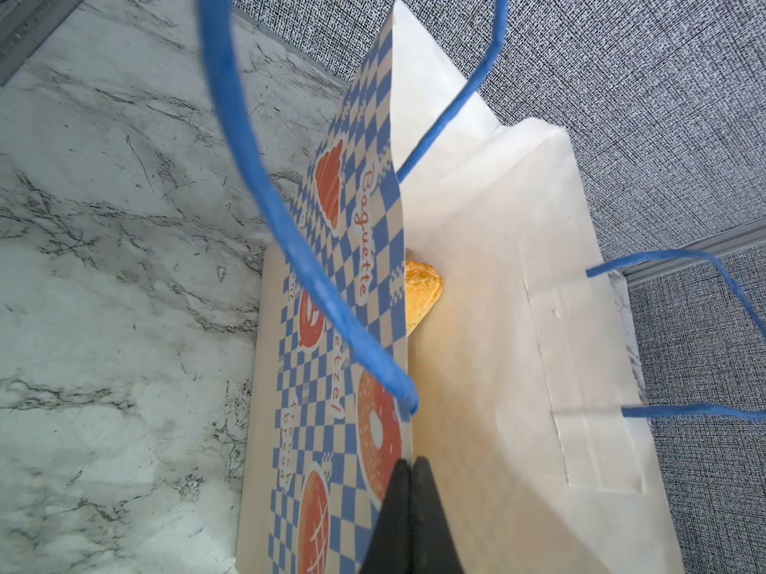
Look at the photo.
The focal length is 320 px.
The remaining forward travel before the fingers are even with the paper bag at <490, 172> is 7 in.
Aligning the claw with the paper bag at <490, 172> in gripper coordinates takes 3 in right and 2 in up.
